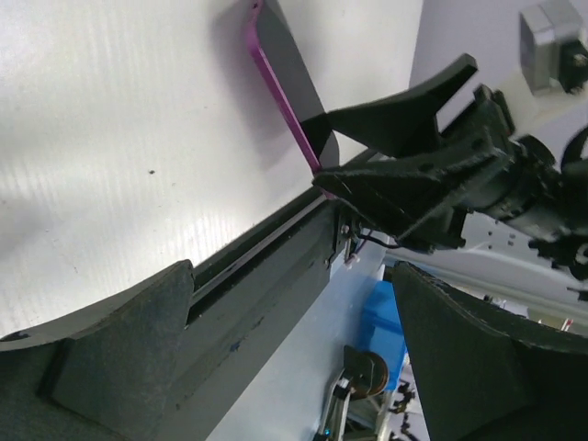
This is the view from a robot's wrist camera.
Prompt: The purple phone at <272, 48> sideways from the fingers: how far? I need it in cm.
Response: 1.3 cm to the left

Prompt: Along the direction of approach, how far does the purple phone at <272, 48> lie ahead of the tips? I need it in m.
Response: 0.143 m

